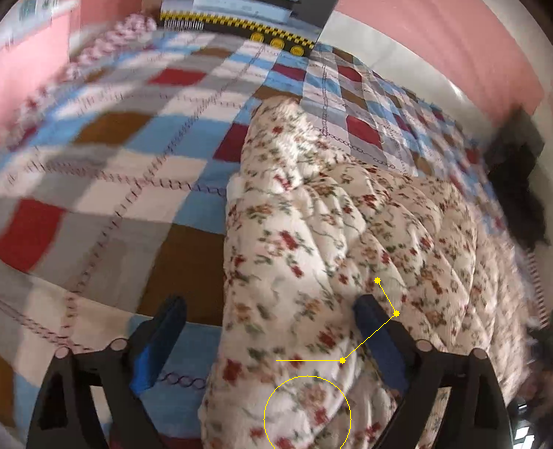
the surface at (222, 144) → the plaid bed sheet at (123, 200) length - 4 inches.
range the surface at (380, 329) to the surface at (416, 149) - 18 inches.
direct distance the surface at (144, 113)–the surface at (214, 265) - 7 inches.
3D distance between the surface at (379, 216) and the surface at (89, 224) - 8 inches.
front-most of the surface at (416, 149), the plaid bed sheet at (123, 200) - The plaid bed sheet at (123, 200).
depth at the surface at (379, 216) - 5 inches.
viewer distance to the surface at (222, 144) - 8 inches.
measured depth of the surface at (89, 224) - 5 inches.
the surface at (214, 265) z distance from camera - 5 inches.
